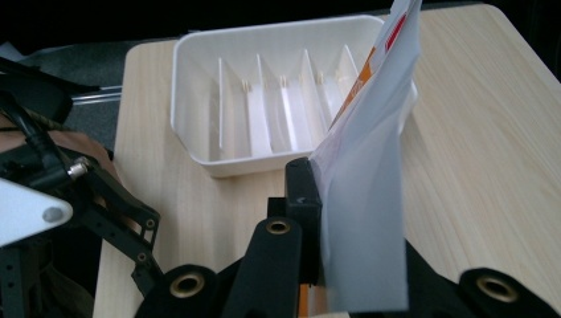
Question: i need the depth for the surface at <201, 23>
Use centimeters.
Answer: ~112.8 centimeters

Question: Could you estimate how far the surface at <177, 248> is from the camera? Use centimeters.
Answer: ~29.9 centimeters

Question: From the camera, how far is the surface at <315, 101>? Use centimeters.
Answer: ~36.2 centimeters

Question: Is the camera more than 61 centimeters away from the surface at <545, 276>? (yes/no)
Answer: No

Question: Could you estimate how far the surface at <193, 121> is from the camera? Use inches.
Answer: ~12.7 inches

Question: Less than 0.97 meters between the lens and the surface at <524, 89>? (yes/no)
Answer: Yes

